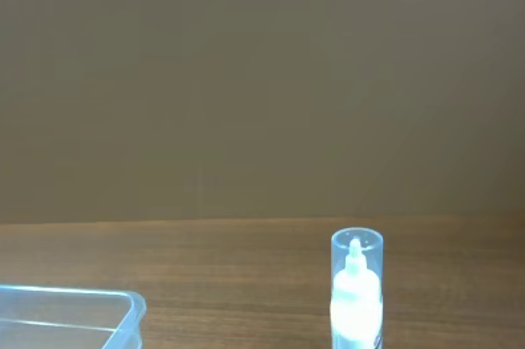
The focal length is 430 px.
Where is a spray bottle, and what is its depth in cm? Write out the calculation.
Position in the image: (355, 242)
Opposite edges: (332, 332), (380, 332)
Size in the image = 380 - 332 = 48 px
Real size: about 2.8 cm
Depth = focal length * real size / size in the image = 430 * 2.8 / 48 = 25.1 cm
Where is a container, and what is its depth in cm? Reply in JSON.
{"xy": [55, 335], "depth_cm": 34.6}
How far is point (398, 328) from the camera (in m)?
0.390
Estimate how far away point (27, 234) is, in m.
0.719
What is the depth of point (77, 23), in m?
0.583
